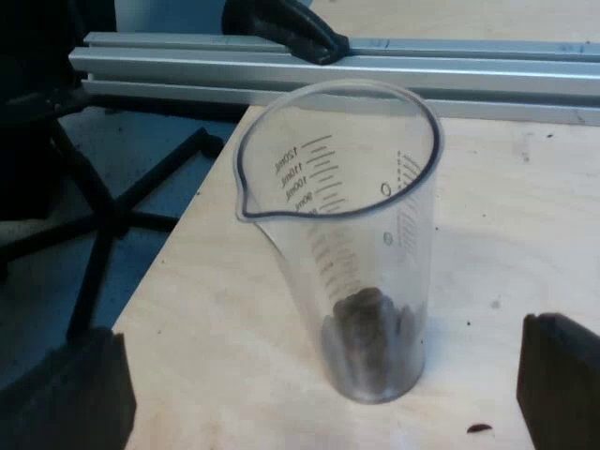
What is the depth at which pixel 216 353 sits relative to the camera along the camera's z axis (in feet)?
0.769

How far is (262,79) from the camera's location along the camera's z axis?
328 millimetres

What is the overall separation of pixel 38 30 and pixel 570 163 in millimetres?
671

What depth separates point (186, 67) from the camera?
34.1 centimetres

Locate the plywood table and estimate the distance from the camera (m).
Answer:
[234, 319], 0.245 m

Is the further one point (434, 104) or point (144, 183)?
point (144, 183)

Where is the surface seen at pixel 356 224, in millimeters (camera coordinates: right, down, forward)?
(11, -3, 131)

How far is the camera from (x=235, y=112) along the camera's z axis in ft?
1.198

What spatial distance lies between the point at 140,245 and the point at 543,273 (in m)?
1.175

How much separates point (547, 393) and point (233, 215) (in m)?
0.201

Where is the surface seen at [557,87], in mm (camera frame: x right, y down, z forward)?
(122, -74, 280)

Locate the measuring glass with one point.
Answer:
[355,254]

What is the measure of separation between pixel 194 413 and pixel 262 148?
0.115m

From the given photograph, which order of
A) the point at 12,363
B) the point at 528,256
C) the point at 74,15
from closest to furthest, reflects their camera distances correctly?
the point at 528,256 → the point at 74,15 → the point at 12,363

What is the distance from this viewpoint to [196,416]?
0.218m

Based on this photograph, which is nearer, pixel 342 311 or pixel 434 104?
pixel 342 311

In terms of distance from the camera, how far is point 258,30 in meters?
0.334

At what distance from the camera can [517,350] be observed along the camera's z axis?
0.216 m

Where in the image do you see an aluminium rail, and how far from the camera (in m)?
[375,70], 0.302 m

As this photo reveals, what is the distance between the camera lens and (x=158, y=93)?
362mm
